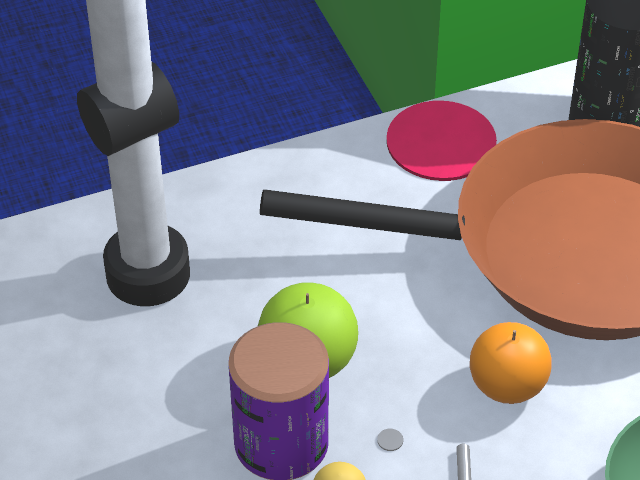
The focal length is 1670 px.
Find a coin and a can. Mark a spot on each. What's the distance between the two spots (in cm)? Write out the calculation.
Coin: pixel (390, 439), depth ≈ 131.1 cm
Can: pixel (280, 400), depth ≈ 120.7 cm
Offset across the image ≈ 9.3 cm
Depth offset = 131.1 - 120.7 = 10.4 cm
Total distance = sqrt(offset across the image^2 + depth offset^2) = sqrt(9.3^2 + 10.4^2) = 14.0 cm
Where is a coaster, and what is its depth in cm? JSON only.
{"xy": [439, 139], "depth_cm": 153.1}
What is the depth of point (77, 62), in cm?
295.1
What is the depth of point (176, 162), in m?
2.785
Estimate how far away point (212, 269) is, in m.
1.432
